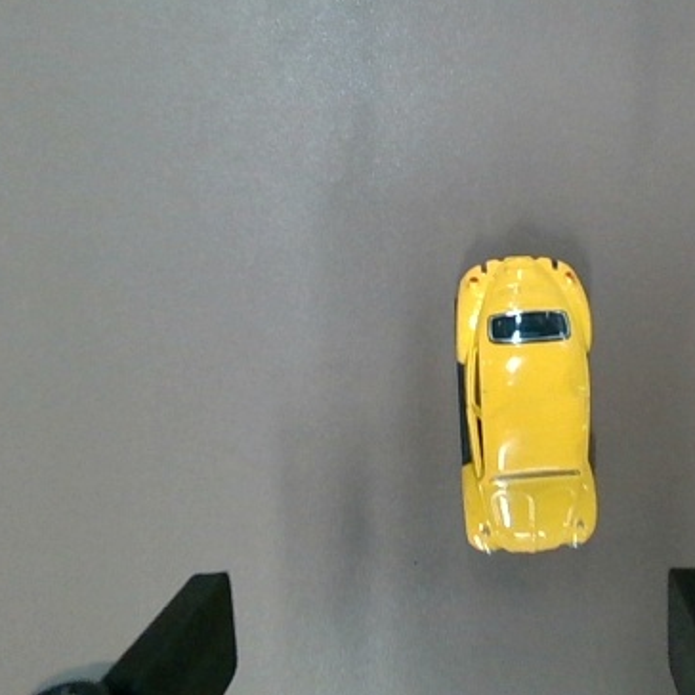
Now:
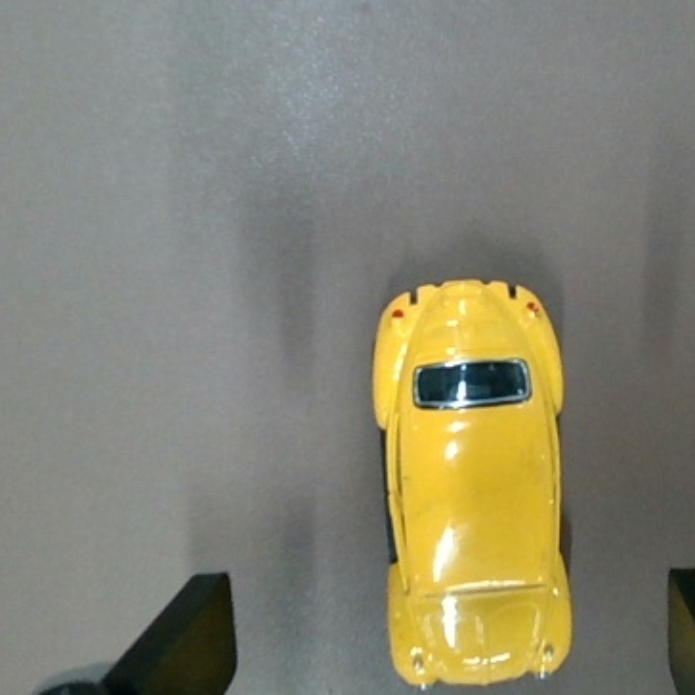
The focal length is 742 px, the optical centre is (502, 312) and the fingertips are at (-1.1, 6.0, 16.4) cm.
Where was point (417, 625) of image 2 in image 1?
[486, 503]
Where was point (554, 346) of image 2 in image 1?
[585, 303]
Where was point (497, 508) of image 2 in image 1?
[546, 414]
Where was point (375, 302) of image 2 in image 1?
[455, 270]
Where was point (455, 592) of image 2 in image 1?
[515, 476]
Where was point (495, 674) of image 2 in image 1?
[541, 545]
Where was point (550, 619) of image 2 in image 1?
[582, 502]
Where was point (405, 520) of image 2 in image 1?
[482, 422]
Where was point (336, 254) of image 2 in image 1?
[424, 235]
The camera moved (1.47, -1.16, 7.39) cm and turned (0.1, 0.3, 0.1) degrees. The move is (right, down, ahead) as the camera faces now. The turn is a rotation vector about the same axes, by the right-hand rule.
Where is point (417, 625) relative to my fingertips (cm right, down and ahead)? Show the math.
In image 1: (486, 503)
Lens distortion: small
Corrected for the turn = (486, 503) rotated by (-0.1, -0.3, -0.1) degrees = (482, 504)
Shift in y = 504 - 625 = -121 px
Pixels from centre = 504 - 312 = 192 px
Depth = (focal length * move down - pixels from centre * move ahead) / shift = (742 * (-1.16) - 192 * 7.39) / (-121) = (-860.72 - 1418.88) / (-121) = -2279.6 / (-121) = 18.8 cm
Right of the camera = (x - centre x) * depth / focal length = (417 - 502) * 18.8 / 742 = -2.2 cm
Down from the camera = (y - centre y) * depth / focal length = (625 - 312) * 18.8 / 742 = 7.9 cm
From the fingertips = (right, down, depth) - fingertips = (-2.2, 7.9, 18.8) - (-1.1, 6.0, 16.4) = (-1.1, 1.9, 2.4) cm
Between the fingers? no
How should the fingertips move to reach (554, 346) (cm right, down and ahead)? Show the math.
In image 1: (585, 303)
Lens distortion: small
Corrected for the turn = (585, 303) rotated by (-0.1, -0.3, -0.1) degrees = (581, 304)
Shift in y = 304 - 346 = -42 px
Pixels from centre = 304 - 312 = -8 px
Depth = (focal length * move down - pixels from centre * move ahead) / shift = (742 * (-1.16) - (-8) * 7.39) / (-42) = (-860.72 - (-59.12)) / (-42) = -801.6 / (-42) = 19.1 cm
Right of the camera = (x - centre x) * depth / focal length = (554 - 502) * 19.1 / 742 = 1.3 cm
Down from the camera = (y - centre y) * depth / focal length = (346 - 312) * 19.1 / 742 = 0.9 cm
From the fingertips = (right, down, depth) - fingertips = (1.3, 0.9, 19.1) - (-1.1, 6.0, 16.4) = (2.4, -5.1, 2.7) cm
Between the fingers? no
